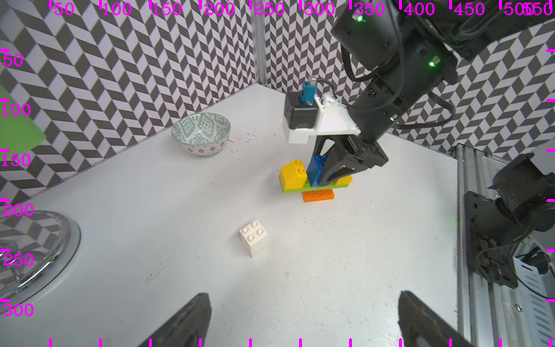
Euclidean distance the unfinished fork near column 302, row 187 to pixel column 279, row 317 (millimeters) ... 180
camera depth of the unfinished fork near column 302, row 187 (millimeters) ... 332
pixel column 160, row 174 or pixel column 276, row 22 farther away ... pixel column 276, row 22
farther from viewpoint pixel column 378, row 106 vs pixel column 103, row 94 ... pixel column 103, row 94
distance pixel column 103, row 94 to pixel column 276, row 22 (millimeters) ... 542
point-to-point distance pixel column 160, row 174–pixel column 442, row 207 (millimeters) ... 582
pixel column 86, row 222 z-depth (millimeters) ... 314
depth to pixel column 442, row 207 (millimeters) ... 408
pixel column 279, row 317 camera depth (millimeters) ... 256
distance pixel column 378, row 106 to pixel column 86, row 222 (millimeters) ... 467
